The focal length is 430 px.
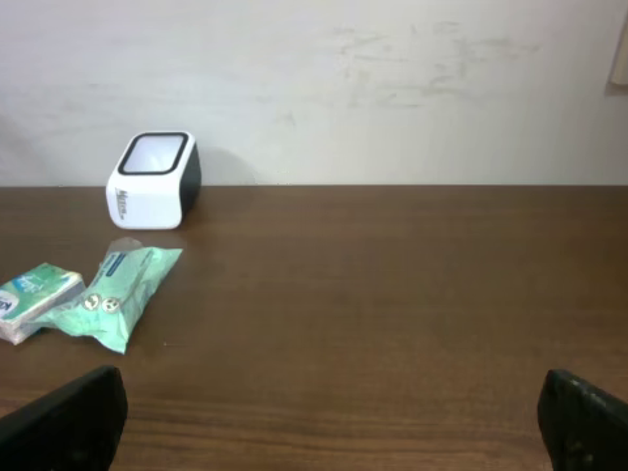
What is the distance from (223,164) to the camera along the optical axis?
640 millimetres

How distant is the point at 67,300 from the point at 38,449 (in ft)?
1.157

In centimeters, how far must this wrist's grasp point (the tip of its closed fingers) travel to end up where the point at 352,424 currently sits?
20.9

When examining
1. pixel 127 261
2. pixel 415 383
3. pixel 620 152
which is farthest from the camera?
pixel 620 152

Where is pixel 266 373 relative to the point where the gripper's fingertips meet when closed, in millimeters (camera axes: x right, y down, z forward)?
(-39, 70, 228)

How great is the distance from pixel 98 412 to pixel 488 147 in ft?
2.014

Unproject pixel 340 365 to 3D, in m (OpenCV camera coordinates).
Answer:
(0.021, 0.100, 0.327)

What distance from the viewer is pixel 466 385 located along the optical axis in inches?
11.96

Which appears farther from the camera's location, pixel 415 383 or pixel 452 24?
pixel 452 24

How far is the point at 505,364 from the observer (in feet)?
1.048

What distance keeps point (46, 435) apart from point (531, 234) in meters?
0.520

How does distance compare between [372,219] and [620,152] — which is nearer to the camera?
[372,219]

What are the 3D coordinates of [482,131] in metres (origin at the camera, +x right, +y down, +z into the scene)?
(0.238, -0.147, 0.590)

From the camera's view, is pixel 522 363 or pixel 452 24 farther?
pixel 452 24

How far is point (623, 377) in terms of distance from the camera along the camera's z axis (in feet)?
0.996

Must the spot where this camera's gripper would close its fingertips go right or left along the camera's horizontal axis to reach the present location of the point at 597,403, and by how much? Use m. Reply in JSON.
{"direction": "right", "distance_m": 0.048}

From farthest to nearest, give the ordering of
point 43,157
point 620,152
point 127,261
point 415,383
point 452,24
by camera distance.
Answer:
point 43,157 → point 620,152 → point 452,24 → point 127,261 → point 415,383

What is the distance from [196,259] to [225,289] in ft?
0.226

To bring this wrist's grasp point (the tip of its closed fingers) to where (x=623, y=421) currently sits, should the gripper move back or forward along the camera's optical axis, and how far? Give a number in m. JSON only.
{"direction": "back", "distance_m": 0.028}

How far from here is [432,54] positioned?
0.546 meters

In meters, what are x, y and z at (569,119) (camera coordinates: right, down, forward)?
(0.357, -0.162, 0.574)

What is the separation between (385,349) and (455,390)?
6.2 cm

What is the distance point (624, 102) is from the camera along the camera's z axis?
1.831ft

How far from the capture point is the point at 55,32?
56.5cm

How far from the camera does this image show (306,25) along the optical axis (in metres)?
0.540

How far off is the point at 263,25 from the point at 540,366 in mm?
495

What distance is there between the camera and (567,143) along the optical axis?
1.934 feet
